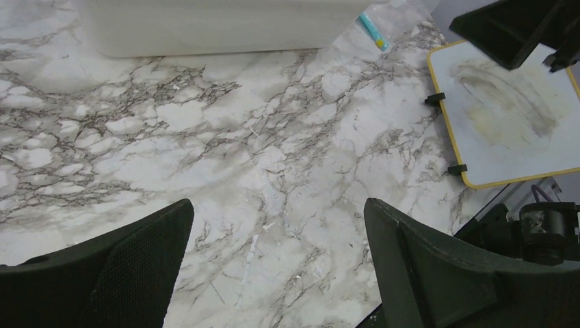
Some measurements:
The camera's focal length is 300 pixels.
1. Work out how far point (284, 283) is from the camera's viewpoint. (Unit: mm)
approximately 375 mm
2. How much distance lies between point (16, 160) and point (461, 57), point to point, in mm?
approximately 716 mm
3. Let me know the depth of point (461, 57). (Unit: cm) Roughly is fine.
approximately 59 cm
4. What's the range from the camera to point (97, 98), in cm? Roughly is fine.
approximately 35 cm
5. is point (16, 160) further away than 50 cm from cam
no
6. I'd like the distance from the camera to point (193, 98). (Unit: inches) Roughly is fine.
approximately 16 in
